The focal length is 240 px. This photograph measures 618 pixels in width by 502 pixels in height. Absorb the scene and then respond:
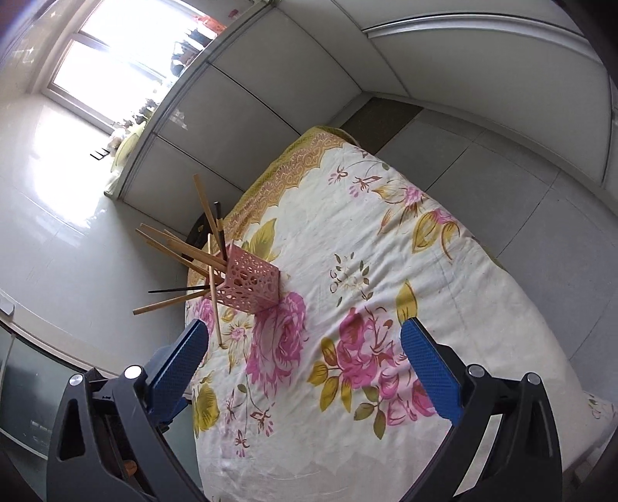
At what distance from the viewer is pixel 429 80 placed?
1.639 ft

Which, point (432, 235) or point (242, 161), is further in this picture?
point (242, 161)

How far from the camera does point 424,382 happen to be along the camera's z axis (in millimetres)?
82

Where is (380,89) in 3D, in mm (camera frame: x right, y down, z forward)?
(329, -725, 821)

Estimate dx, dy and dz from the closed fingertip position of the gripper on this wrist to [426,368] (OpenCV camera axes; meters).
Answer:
(0.049, 0.011, -0.048)

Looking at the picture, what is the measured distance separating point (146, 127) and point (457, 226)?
3.810ft

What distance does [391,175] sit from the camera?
314 mm

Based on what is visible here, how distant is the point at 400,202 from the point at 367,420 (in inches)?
9.87

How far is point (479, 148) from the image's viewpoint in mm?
517

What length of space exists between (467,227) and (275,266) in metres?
0.464

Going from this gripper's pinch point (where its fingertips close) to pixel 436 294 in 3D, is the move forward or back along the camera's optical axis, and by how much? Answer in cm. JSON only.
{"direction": "forward", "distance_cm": 7.0}

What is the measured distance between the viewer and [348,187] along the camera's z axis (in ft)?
1.191

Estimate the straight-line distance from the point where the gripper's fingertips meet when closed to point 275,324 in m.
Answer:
0.233

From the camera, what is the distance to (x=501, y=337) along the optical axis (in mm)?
136

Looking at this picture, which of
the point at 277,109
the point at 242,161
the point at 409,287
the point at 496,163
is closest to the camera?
the point at 409,287

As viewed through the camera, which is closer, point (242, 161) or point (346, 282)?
point (346, 282)

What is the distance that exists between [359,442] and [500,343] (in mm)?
161

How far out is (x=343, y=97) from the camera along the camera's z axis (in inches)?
38.25

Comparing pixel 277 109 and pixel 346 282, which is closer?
pixel 346 282

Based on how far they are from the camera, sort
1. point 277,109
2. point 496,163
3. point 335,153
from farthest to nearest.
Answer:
point 277,109
point 496,163
point 335,153

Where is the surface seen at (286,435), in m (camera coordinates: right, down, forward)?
(-0.024, 0.226, 0.238)

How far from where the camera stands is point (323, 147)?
0.461 meters

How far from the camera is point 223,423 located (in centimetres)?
31.9

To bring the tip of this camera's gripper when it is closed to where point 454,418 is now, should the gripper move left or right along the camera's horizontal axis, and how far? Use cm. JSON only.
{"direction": "right", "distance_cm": 5.0}

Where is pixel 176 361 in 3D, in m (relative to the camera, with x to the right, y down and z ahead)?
(-0.051, 0.042, 0.078)

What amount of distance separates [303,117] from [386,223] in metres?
0.947
